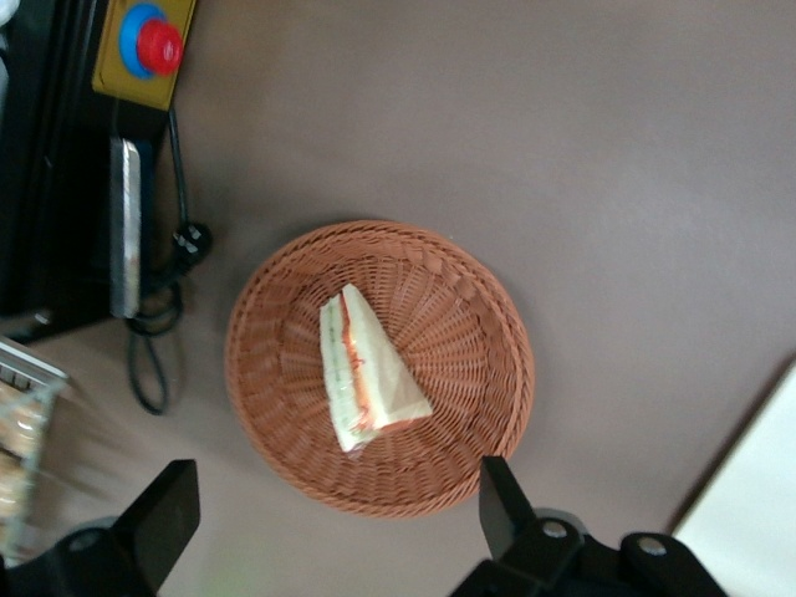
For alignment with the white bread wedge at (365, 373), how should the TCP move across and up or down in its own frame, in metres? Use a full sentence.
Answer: To line the gripper up with the white bread wedge at (365, 373) in its own frame, it should move 0.017 m to the left and 0.046 m down.
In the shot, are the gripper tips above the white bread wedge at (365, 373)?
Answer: No.
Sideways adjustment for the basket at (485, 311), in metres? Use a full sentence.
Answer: The arm's lateral step to align the jaws with the basket at (485, 311) is 0.091 m to the right.
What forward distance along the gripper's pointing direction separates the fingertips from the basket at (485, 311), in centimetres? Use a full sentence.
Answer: Measured along the approach axis, the fingertips are short of the basket at (485, 311) by 28.4 cm.
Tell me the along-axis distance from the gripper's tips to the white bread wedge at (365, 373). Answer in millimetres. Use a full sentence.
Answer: Counting only the direction the gripper points, the white bread wedge at (365, 373) is ahead of the jaw tips by 241 mm.
